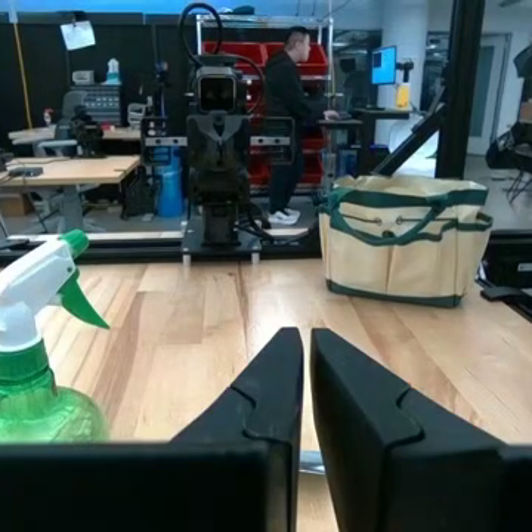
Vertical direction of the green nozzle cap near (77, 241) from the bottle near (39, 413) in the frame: up
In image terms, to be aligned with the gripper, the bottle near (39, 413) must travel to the right.
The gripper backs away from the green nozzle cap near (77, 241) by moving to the right.
